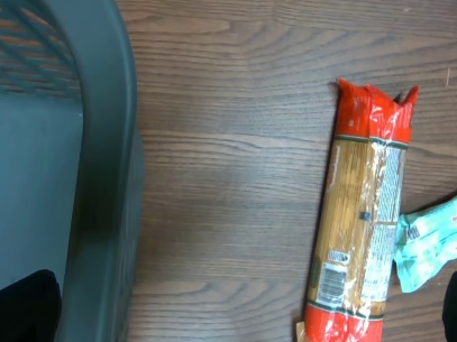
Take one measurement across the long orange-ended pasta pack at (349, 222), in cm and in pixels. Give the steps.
True span ~ 7.5 cm
Endpoints: (320, 218), (395, 230)
Span in pixels = sqrt((395 - 320)**2 + (230 - 218)**2) = 76 px
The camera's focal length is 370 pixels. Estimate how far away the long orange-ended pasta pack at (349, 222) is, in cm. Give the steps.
Depth = focal length * true span / span in pixels = 370 * 7.5 / 76 = 36.5 cm
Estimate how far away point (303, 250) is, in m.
0.406
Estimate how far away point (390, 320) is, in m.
0.415
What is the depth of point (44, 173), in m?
0.365
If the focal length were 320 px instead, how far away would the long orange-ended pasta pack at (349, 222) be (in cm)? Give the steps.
Depth = focal length * true span / span in pixels = 320 * 7.5 / 76 = 31.6 cm
